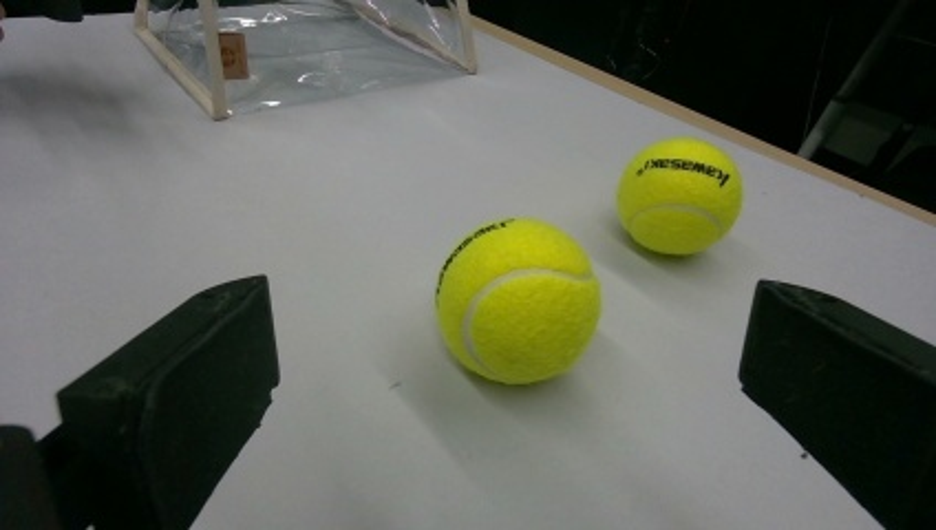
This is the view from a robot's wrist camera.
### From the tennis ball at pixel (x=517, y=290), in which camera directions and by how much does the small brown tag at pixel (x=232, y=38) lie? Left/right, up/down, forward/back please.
Left by 17.8 cm, then up by 16.4 cm, then forward by 16.1 cm

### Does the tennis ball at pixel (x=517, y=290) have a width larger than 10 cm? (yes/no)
No

